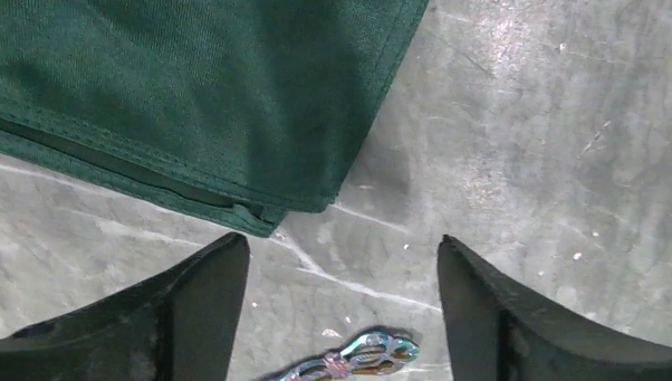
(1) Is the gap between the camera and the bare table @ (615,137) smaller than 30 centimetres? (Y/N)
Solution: Y
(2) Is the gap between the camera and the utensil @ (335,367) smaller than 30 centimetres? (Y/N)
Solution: Y
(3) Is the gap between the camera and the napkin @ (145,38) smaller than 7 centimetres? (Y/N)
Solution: N
